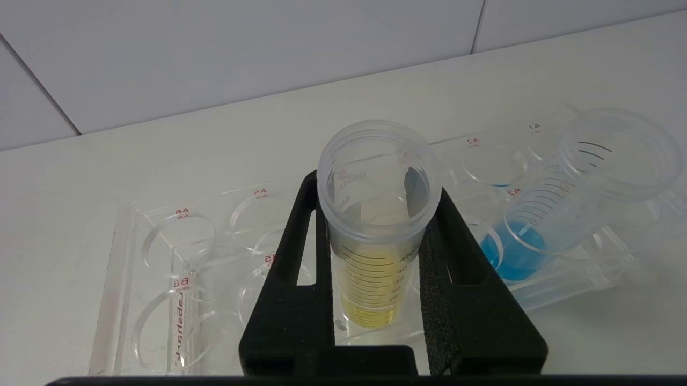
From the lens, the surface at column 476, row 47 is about 35.5cm away.
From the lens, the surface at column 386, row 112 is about 31.3cm away.
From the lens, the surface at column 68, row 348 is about 19.6cm away.
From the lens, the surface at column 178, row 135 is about 31.4cm away.
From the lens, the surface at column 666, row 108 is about 30.2cm away.
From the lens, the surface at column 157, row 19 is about 26.4cm away.
